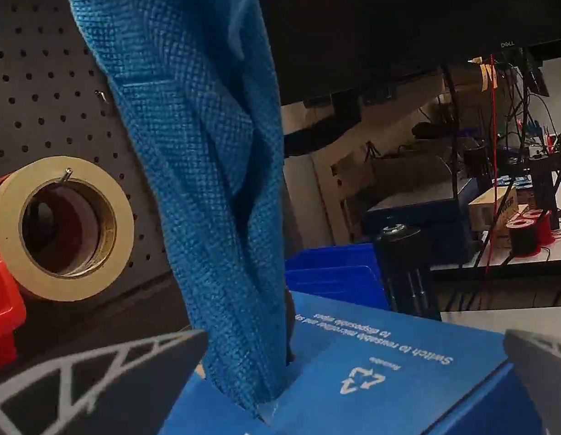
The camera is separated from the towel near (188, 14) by 124 millimetres.
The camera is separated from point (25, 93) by 465 millimetres.
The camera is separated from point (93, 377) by 85 millimetres.
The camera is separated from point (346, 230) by 1073 millimetres.
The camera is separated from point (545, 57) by 1834 millimetres.
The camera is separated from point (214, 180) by 143 millimetres.
